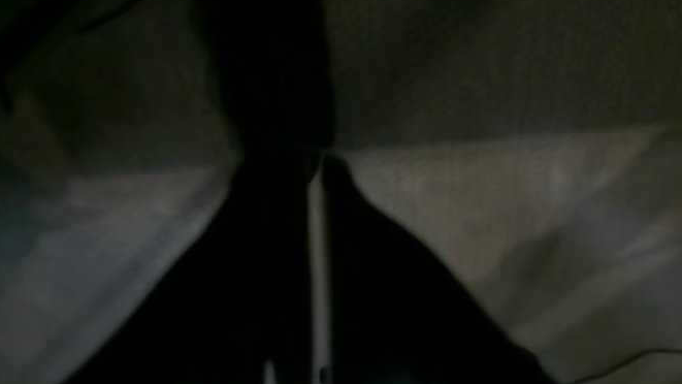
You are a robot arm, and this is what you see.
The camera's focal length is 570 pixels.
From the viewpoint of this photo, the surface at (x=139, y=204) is 32 in away.
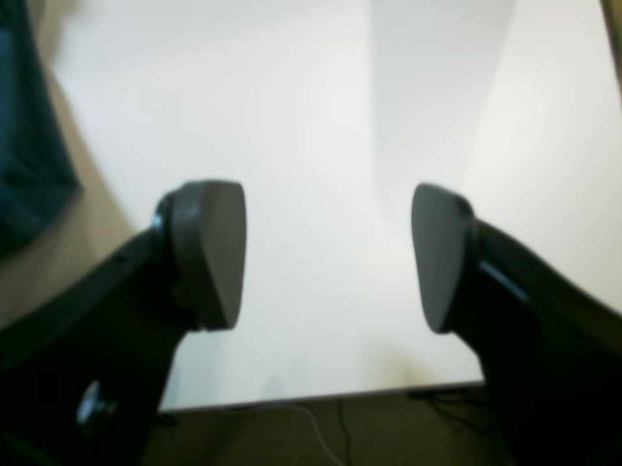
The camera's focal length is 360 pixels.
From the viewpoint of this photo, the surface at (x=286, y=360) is 8 in away.
